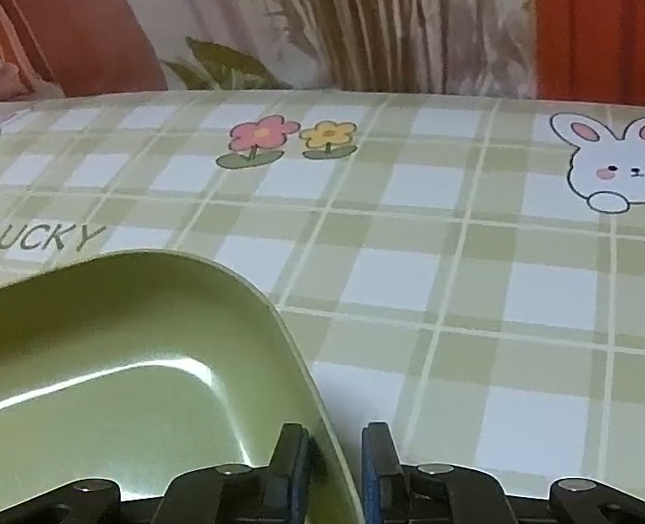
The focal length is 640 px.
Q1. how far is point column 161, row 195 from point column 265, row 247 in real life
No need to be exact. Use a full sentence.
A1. Point column 265, row 247 and point column 161, row 195 are 0.08 m apart.

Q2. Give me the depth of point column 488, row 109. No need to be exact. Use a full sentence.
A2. The z-distance from the camera to point column 488, row 109 is 0.36 m.

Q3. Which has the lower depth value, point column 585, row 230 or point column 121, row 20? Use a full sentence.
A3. Of point column 585, row 230 and point column 121, row 20, the lower depth value goes to point column 585, row 230.

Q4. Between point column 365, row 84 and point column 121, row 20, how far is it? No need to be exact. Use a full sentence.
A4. The actual distance between point column 121, row 20 and point column 365, row 84 is close to 0.20 m.

